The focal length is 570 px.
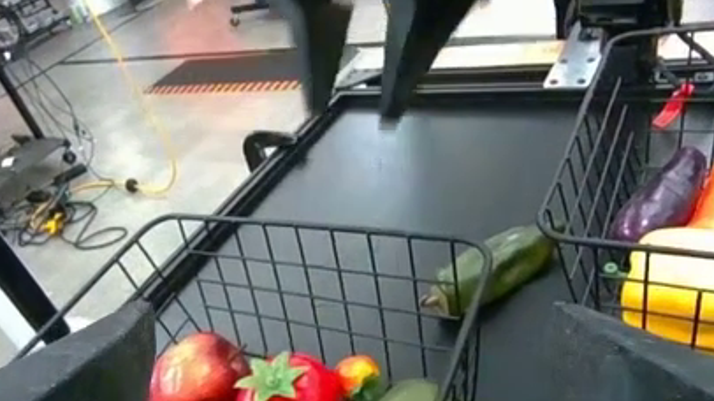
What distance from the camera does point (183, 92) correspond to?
142.44 inches

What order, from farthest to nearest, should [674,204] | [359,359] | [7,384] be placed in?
[674,204] → [359,359] → [7,384]

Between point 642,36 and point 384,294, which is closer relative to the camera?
point 384,294

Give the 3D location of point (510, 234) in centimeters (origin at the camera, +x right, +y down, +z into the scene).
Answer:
(12.6, 2.9, 48.5)

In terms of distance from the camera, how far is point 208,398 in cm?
38.7

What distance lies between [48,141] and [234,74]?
3.957 feet

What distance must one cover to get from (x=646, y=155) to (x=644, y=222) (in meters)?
0.149

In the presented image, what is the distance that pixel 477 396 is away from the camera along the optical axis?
1.316 ft

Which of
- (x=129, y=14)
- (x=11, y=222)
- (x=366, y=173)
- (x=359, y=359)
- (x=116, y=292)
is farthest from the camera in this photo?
(x=129, y=14)

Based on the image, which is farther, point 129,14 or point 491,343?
point 129,14

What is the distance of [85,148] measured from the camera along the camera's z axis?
3.329 meters

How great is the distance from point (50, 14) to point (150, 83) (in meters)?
2.521

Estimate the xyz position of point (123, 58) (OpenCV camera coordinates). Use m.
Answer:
(-1.921, -1.165, 4.567)

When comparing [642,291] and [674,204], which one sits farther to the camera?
[674,204]

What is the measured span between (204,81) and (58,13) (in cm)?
306.2

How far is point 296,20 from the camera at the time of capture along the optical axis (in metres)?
0.311

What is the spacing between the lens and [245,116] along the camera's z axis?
121.07 inches

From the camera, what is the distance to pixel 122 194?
2723 mm

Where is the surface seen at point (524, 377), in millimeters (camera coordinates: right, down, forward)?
(117, 124, 406)

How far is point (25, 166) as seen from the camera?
3.037m

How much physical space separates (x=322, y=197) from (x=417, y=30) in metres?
0.397

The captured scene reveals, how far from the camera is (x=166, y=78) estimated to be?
12.836 feet

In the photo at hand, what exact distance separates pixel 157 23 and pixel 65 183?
273.1 cm
